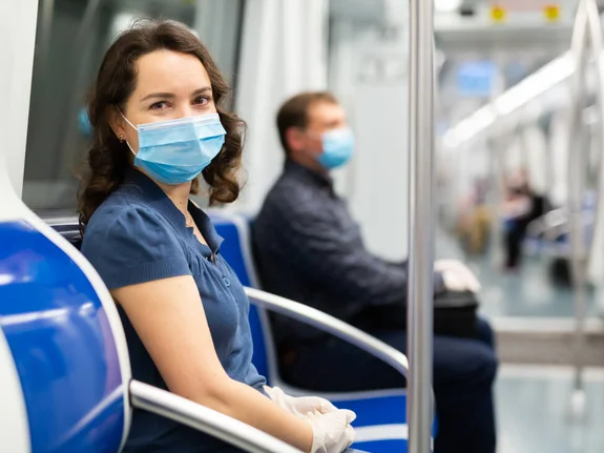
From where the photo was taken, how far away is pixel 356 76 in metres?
4.94

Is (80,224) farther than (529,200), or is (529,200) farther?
(529,200)

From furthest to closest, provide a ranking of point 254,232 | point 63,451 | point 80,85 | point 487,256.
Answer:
point 487,256 → point 80,85 → point 254,232 → point 63,451

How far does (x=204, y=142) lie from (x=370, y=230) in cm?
348

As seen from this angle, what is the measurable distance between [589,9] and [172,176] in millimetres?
2464

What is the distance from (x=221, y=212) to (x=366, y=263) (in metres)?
0.51

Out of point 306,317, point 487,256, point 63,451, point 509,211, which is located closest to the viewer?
point 63,451

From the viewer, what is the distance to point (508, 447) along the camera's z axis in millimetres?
3026

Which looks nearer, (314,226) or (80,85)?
(314,226)

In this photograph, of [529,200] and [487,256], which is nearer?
[529,200]

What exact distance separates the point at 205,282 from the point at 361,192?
140 inches

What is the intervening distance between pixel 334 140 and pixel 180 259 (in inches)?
55.7

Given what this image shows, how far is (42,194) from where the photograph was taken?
132 inches

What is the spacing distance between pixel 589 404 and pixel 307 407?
2.78m

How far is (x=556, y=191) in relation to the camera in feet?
32.9

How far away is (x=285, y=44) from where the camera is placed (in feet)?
12.1

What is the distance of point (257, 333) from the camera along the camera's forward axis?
2040 mm

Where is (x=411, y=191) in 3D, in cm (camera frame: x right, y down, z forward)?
(16, -5, 106)

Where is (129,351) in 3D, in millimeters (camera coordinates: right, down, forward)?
(-277, 201, 1161)

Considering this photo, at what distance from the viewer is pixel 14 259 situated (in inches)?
40.3

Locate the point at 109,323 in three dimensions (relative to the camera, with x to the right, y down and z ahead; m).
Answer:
(-0.29, 0.14, 1.07)

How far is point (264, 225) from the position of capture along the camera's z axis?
7.16 feet

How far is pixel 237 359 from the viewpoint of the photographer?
1.25 metres
